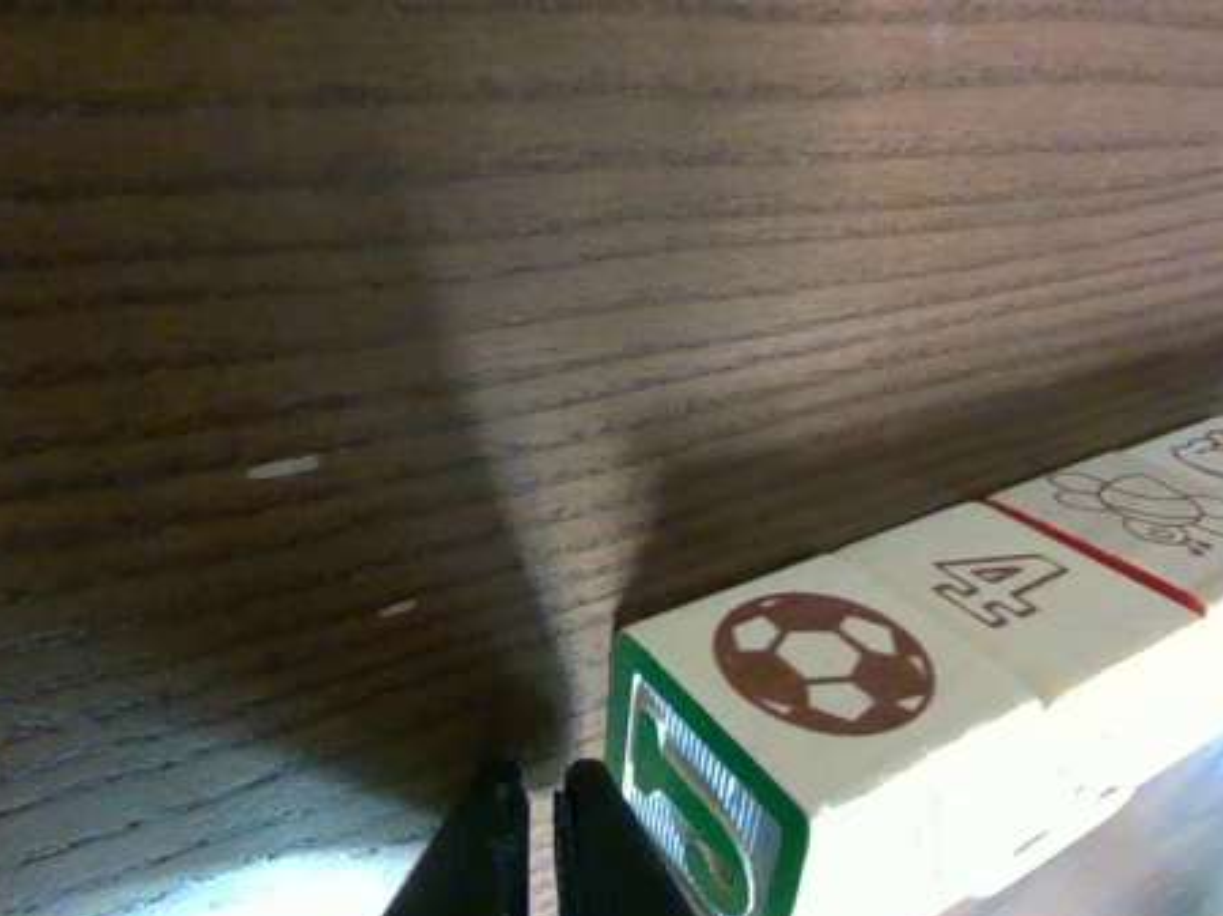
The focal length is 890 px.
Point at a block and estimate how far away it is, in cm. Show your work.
Location: (811, 708)
Edges: (729, 591), (935, 911)
Size in the image = √((935 − 729)² + (911 − 591)²) = 381 px
Physical size ≈ 3.9 cm
Depth = focal length × physical size ÷ size in the image = 890 × 3.9 ÷ 381 = 9.1 cm
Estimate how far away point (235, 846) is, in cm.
8.1
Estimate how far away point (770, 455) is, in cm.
9.5
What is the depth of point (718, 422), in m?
0.089
